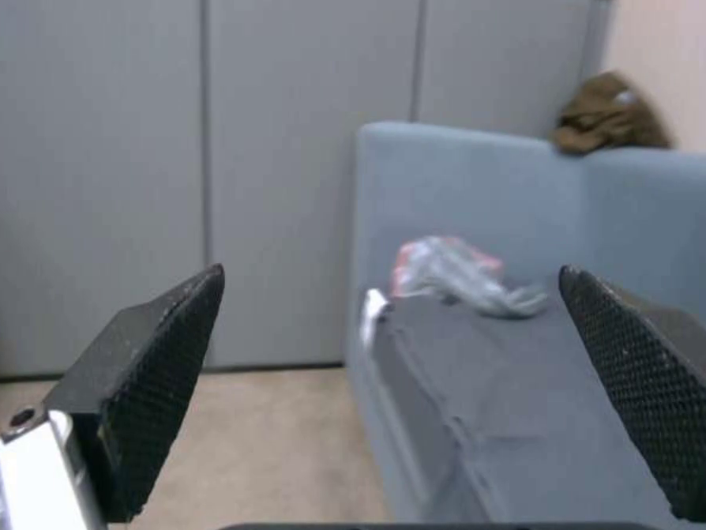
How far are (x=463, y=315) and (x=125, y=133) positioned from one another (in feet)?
2.910

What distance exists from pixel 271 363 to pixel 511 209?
786mm

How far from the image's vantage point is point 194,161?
1024 mm

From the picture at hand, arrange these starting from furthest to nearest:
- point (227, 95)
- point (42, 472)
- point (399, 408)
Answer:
point (227, 95), point (399, 408), point (42, 472)

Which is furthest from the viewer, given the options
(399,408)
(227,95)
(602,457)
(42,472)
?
(227,95)

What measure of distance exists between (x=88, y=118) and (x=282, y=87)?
48.0cm

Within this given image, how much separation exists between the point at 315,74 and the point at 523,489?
2.947ft

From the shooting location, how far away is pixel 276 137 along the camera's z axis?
3.440ft

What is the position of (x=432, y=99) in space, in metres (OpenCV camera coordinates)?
(0.228, -0.358, 1.110)

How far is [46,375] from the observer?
1.069m

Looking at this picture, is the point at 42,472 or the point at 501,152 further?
the point at 501,152

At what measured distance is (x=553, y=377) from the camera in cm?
59.1

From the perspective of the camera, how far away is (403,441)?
2.003 feet

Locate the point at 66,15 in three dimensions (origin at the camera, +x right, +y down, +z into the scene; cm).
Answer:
(-66.6, -43.5, 89.8)

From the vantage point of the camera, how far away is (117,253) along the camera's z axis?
103.9 cm

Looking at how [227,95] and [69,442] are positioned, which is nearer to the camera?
[69,442]

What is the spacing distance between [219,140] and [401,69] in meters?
0.518

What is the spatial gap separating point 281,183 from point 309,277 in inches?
8.89

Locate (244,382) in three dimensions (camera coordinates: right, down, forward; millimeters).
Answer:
(-315, 255, 1110)

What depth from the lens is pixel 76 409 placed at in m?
0.070

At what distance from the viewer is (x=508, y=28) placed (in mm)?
1104

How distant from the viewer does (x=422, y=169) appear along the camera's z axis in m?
0.999

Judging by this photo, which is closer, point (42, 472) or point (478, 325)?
point (42, 472)
